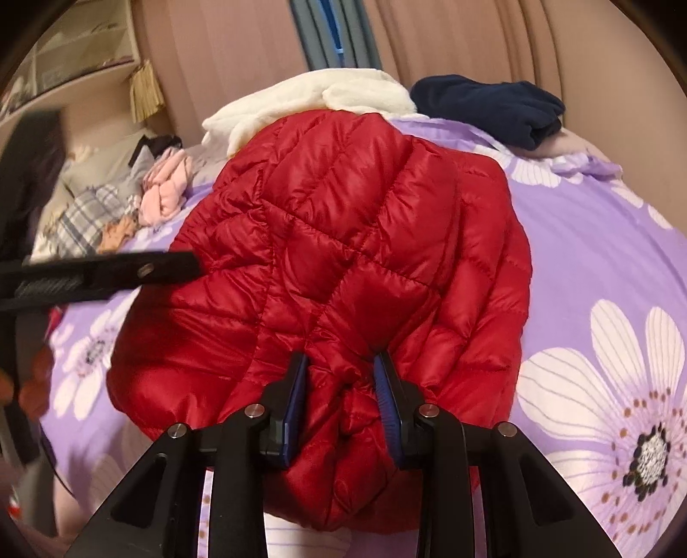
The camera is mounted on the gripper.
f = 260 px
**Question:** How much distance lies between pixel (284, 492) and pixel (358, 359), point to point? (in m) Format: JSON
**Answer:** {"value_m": 0.064}

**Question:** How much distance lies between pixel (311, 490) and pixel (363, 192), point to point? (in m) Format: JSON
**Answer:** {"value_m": 0.117}

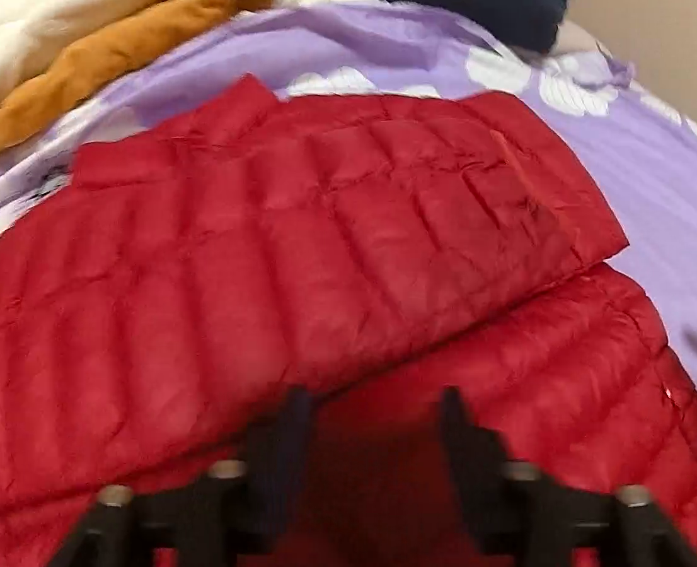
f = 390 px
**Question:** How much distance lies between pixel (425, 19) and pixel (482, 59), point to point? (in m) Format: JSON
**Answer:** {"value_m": 0.078}

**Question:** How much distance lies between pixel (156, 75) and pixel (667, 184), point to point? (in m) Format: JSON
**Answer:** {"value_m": 0.492}

